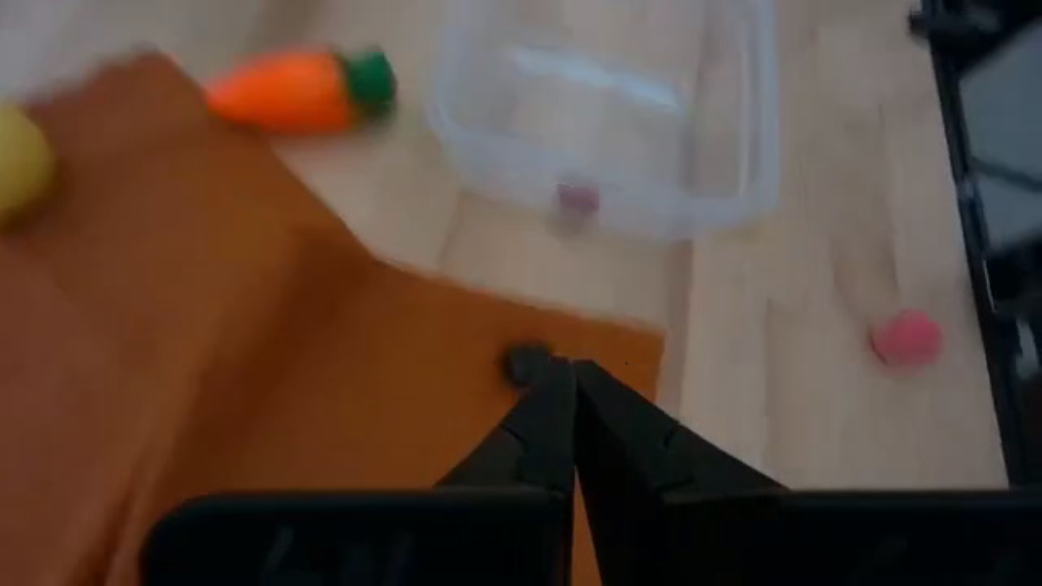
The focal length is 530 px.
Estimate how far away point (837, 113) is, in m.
0.384
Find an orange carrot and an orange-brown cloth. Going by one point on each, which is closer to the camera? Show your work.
Orange carrot: at (302, 90), depth ≈ 25.8 cm
Orange-brown cloth: at (233, 357), depth ≈ 21.1 cm
Compare the depths: 21.1 < 25.8
Closer to the camera: orange-brown cloth
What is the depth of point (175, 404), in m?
0.200
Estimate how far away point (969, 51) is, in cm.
44.0
